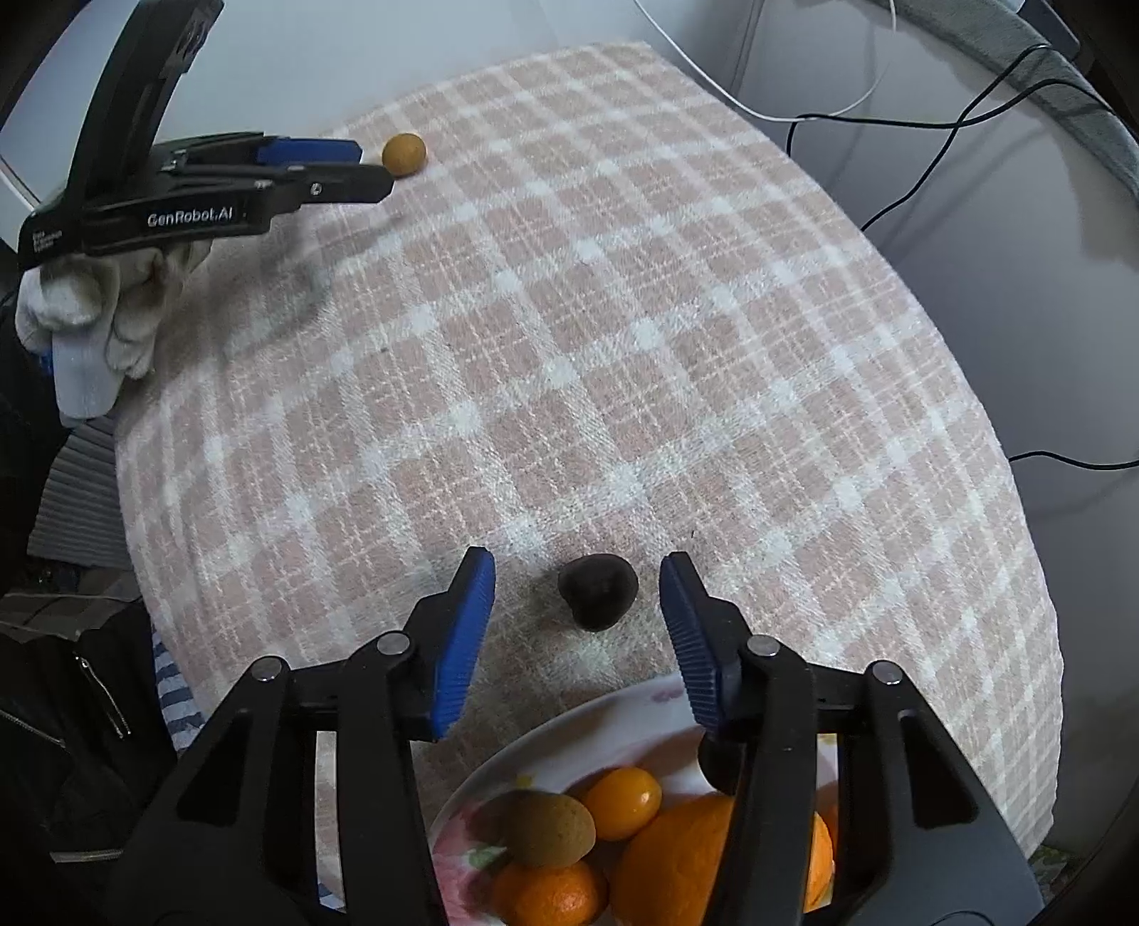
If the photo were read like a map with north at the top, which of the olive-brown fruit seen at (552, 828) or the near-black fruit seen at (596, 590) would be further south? the olive-brown fruit
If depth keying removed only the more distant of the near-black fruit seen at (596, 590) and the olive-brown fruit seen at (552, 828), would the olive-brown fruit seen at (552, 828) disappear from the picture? no
